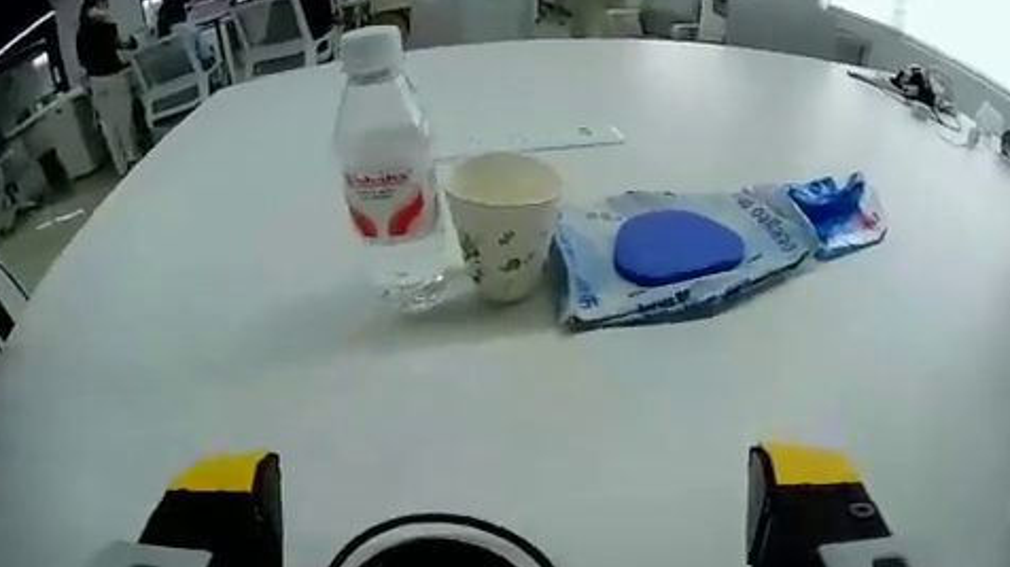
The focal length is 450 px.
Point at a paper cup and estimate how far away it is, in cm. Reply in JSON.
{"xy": [501, 224], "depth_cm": 24.9}
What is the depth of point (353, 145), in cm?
21.3
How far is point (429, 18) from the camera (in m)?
1.445
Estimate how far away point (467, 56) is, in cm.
84.4
